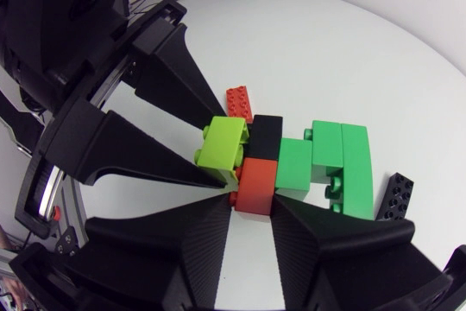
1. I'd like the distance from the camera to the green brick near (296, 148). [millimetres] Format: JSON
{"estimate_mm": 111}
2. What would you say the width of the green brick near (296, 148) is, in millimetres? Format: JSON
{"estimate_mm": 18}
